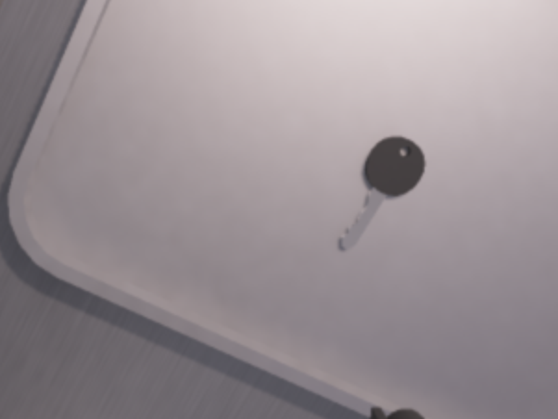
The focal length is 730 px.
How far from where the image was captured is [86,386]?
0.295 meters

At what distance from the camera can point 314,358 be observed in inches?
12.07

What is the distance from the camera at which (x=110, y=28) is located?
271 millimetres

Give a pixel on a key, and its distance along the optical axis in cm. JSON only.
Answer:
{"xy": [386, 178], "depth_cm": 29.6}

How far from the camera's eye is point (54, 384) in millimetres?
293

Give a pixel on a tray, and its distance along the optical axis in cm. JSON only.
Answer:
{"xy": [455, 49], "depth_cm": 29.5}

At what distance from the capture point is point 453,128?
30.0 cm
